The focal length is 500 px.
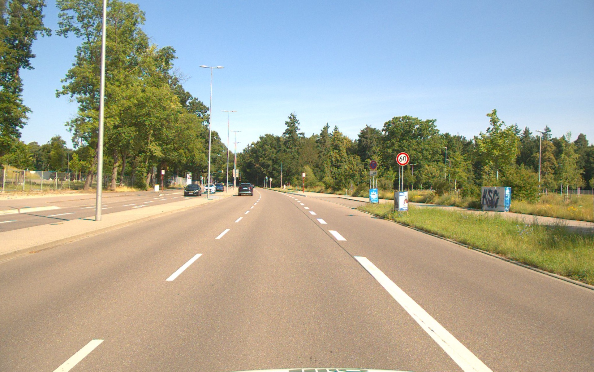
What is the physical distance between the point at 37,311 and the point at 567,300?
23.2ft

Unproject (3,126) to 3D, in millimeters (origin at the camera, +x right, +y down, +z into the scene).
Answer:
(-29748, -5406, 49840)

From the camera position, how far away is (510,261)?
10.9 metres

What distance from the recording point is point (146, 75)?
6956cm

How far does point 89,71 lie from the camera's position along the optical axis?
54.0 m

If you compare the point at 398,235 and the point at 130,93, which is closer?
the point at 398,235

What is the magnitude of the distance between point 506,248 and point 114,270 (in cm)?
887

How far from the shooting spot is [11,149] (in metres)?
51.0

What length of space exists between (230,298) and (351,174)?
73.0 metres

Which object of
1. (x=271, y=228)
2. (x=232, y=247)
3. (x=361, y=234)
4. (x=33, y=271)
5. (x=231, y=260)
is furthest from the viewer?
(x=271, y=228)

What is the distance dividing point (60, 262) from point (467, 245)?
9.98 meters

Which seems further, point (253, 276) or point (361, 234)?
point (361, 234)

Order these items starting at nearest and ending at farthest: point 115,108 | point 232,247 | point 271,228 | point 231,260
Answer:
point 231,260
point 232,247
point 271,228
point 115,108

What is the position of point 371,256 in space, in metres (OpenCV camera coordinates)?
(1.53, 1.53, 10.91)

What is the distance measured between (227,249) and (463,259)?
5.35 metres

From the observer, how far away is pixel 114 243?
41.3 feet

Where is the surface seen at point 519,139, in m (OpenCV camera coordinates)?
(14.36, -2.73, 32.97)

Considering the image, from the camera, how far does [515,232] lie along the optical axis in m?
15.0

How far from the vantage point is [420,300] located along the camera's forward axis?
689cm

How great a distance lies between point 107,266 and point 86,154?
52799 mm

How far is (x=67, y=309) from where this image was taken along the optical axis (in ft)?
20.2

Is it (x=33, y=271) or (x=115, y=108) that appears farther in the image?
(x=115, y=108)

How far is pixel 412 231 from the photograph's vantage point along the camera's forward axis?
17.7 m
